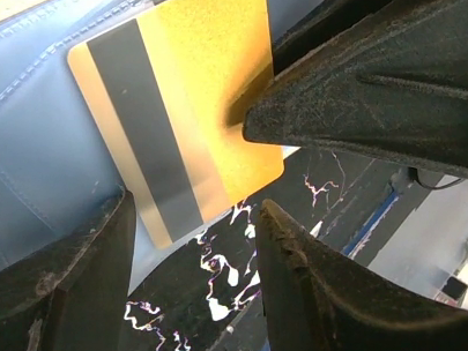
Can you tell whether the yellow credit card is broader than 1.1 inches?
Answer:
Yes.
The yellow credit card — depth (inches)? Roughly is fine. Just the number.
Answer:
5
